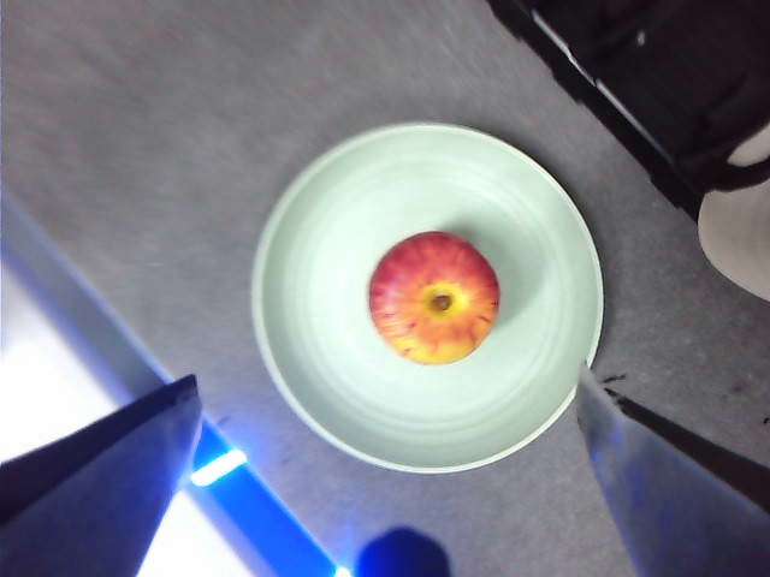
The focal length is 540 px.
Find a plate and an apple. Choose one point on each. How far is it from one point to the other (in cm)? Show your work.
Plate: at (326, 241), depth ≈ 32.6 cm
Apple: at (433, 297), depth ≈ 26.6 cm
Offset in the image plane ≈ 6.9 cm
Depth offset = 32.6 - 26.6 = 6.0 cm
Distance = sqrt(offset in the image plane^2 + depth offset^2) = sqrt(6.9^2 + 6.0^2) = 9.1 cm
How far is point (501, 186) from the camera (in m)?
0.317
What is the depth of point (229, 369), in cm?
34.2
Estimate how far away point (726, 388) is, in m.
0.322
